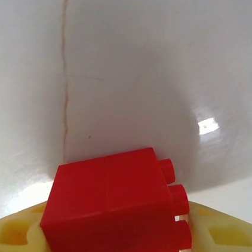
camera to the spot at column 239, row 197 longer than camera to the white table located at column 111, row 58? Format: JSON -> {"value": true}
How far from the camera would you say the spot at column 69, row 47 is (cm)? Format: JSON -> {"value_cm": 7.8}
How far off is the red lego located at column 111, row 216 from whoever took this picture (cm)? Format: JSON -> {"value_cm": 6.7}
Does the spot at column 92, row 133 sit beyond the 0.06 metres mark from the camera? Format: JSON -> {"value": true}
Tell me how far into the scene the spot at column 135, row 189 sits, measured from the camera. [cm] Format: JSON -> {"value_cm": 7.3}
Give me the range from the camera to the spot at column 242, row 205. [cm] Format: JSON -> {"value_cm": 10.7}
